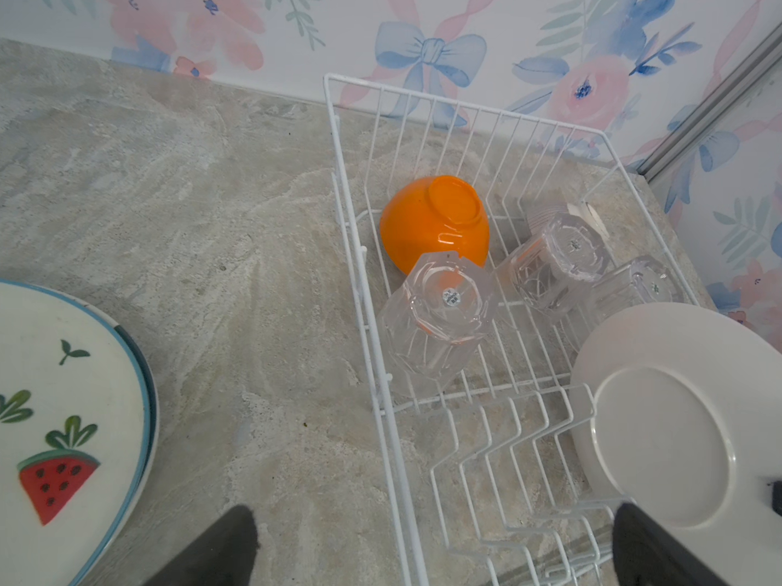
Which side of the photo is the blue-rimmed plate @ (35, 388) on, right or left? left
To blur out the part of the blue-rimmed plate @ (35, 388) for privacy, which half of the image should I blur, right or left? left
